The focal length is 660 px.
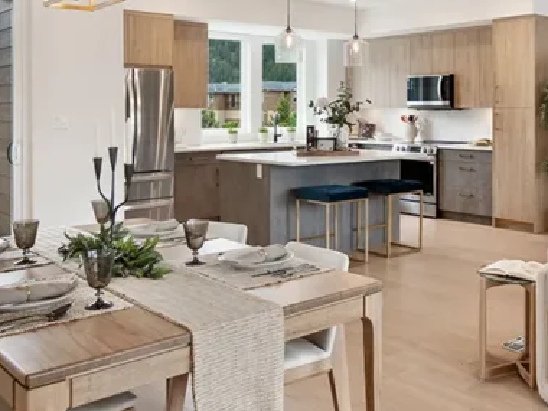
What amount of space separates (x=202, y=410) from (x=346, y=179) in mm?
4234

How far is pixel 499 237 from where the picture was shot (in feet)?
21.6

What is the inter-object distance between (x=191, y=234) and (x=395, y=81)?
6.55 m

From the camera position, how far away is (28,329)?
200 cm

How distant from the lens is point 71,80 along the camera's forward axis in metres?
5.24

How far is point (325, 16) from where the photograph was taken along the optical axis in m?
8.27

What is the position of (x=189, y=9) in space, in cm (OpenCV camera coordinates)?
(-86, -215, 734)

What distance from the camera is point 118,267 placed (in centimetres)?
242

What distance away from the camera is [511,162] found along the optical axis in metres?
6.91

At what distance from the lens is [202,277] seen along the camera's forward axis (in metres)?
2.41

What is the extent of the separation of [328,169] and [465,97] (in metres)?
2.65

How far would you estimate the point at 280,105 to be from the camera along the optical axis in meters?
8.99

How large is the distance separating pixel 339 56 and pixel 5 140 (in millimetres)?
5019

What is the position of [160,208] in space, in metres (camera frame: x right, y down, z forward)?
(-1.05, -0.01, 7.11)

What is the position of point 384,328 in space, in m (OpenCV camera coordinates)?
(0.68, 0.72, 4.01)

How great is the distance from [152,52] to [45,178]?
241cm

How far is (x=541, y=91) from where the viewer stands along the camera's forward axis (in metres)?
6.56
